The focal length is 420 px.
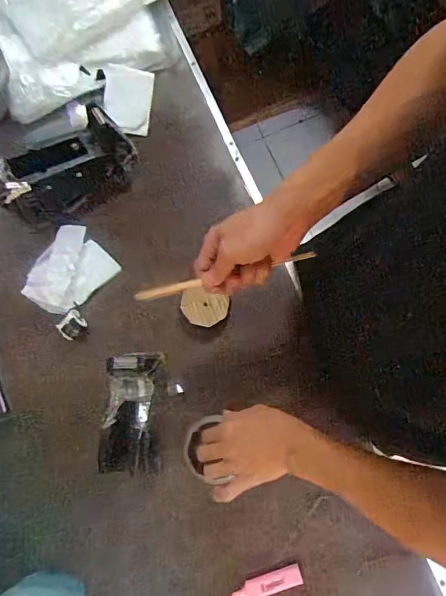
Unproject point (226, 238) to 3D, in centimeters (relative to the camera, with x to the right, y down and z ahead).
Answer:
(0.6, -6.1, 45.3)

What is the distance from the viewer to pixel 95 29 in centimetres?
72.6

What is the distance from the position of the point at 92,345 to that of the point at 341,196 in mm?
442

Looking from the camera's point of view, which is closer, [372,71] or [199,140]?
[199,140]

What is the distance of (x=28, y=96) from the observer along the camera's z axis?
2.302 feet

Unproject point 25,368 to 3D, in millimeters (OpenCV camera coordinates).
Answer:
(-281, 105, 642)

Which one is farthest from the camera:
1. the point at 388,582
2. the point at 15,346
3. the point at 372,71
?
the point at 372,71

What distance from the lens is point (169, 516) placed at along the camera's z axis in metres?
0.588

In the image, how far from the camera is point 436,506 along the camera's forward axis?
0.354 meters

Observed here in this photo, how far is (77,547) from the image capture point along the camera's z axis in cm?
56.7

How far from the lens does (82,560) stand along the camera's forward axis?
0.564m

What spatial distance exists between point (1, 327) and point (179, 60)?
1.649 feet

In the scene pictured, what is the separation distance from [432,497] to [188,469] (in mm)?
344

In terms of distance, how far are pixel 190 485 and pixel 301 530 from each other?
168mm

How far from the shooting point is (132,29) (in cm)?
73.2

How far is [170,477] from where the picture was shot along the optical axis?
0.598 m

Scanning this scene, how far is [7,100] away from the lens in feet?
2.270

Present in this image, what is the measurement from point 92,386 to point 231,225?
0.348 m

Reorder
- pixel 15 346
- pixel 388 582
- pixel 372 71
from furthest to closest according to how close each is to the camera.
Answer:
pixel 372 71 → pixel 15 346 → pixel 388 582

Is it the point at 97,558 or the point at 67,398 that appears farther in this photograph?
the point at 67,398

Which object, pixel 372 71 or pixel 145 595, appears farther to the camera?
pixel 372 71

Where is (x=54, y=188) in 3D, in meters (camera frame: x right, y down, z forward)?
(-0.240, -0.155, 0.651)

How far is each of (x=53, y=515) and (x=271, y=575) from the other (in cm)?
30.3
